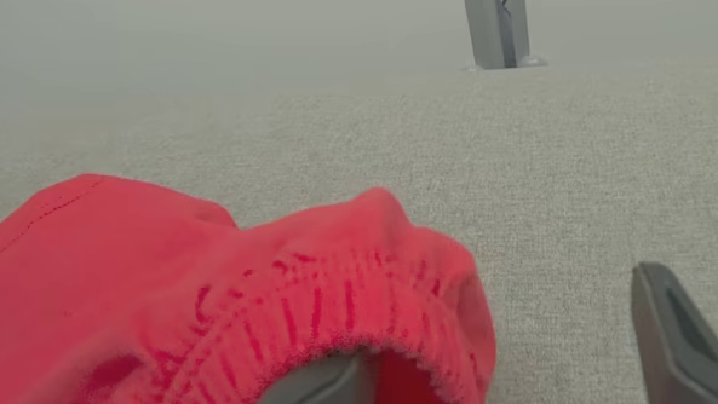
<question>What is the depth value of point (543, 202)? Measure in mm.</question>
<answer>261</answer>
<question>Checking: how far is point (32, 232) from my camera right now? Measure in mm.</question>
<answer>295</answer>
<question>Guess how far point (354, 299) is from the lens. Measure in mm.</question>
<answer>96</answer>
<question>How far away from the viewer does point (17, 194) sit? Measure in mm.</question>
<answer>397</answer>
<question>What's the z-distance of point (557, 169) from the camera? Measure in mm.</question>
<answer>280</answer>
<question>Please tell me the depth of point (521, 3) as seen from the camera. Measure in mm.</question>
<answer>672</answer>
